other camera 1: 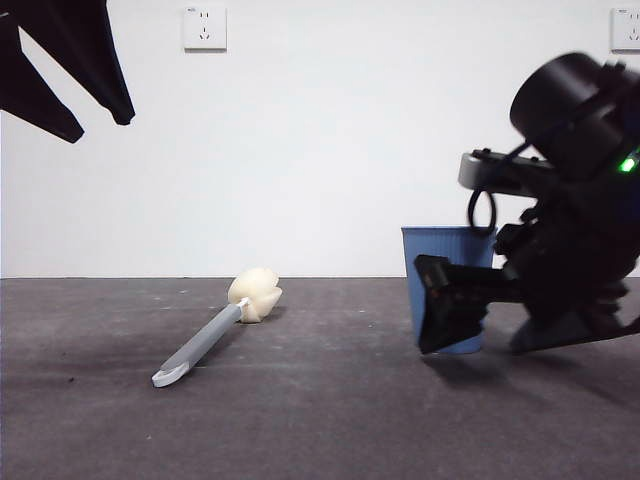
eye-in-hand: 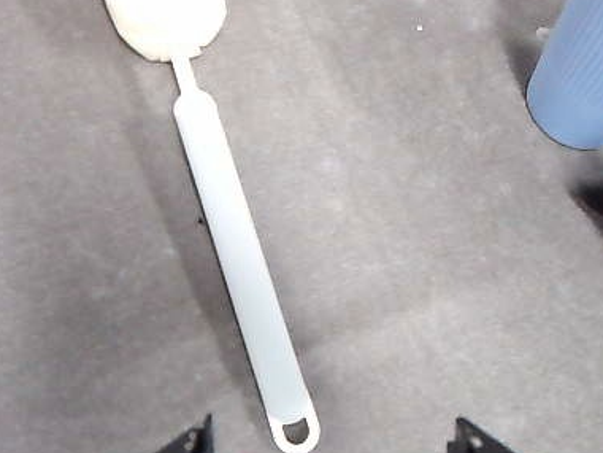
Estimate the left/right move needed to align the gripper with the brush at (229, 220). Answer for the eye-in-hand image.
left by 4 centimeters
